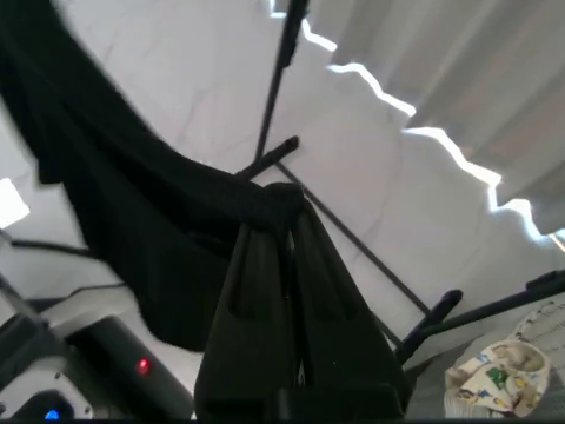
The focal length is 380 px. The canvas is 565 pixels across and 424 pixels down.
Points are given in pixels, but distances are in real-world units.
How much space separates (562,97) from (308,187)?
0.746 meters

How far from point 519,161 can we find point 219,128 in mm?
1001

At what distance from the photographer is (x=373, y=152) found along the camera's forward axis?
1422mm

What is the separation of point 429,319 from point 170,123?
1.048 m

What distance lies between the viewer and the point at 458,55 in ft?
4.077

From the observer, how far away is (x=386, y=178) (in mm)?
1382

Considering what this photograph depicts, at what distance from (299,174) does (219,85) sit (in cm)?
47.3

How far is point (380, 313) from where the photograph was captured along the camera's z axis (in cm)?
115.6

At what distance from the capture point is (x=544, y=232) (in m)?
1.336

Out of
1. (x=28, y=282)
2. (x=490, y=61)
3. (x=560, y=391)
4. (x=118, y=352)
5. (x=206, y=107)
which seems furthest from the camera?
(x=206, y=107)

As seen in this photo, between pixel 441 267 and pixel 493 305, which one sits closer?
pixel 493 305

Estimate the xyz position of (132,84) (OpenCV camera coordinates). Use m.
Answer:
(-0.554, -0.472, 1.356)

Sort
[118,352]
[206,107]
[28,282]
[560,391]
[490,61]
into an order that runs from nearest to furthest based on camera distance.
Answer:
[118,352]
[560,391]
[28,282]
[490,61]
[206,107]

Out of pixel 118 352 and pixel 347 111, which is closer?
pixel 118 352

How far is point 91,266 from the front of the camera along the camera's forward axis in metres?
1.017

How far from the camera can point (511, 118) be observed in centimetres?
124.9

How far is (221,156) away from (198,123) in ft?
0.528

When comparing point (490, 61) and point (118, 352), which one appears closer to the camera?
point (118, 352)

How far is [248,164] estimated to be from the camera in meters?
1.299

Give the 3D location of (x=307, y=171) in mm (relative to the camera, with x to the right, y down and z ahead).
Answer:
(83, -140, 1333)

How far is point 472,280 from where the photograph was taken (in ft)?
4.151

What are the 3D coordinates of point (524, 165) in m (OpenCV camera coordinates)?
(0.774, -0.150, 1.299)

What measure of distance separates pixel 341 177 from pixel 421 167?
309mm
